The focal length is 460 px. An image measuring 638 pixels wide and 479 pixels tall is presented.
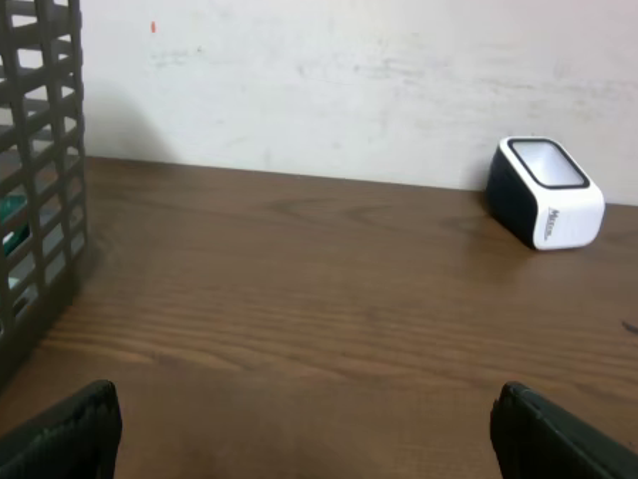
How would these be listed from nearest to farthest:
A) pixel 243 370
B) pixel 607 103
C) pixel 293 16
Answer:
1. pixel 243 370
2. pixel 293 16
3. pixel 607 103

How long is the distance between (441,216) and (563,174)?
0.135m

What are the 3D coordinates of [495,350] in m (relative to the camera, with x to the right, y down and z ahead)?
(0.136, 0.086, 0.361)

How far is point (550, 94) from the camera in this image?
559 millimetres

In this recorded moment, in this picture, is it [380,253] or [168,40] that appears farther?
[168,40]

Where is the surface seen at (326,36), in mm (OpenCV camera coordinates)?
(7, -229, 522)

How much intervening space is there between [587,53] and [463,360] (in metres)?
0.407

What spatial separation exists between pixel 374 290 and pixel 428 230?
0.138 m

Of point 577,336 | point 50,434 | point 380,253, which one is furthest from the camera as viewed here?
point 380,253

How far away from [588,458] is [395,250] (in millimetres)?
411

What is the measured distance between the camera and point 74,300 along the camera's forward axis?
361 mm

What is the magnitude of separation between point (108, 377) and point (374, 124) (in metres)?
0.417

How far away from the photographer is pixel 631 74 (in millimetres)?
547

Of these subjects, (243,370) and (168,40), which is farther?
(168,40)

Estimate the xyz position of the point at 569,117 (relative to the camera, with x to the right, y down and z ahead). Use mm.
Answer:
(305, -150, 573)

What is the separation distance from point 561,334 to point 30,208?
0.403m

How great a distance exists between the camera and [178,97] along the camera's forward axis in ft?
1.833

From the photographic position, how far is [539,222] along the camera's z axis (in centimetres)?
48.2

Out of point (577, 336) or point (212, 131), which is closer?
point (577, 336)

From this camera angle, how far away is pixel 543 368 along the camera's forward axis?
1.148 feet

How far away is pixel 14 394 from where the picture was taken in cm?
28.1

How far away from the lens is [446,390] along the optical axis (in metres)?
0.322

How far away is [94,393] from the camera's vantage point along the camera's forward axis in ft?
0.282
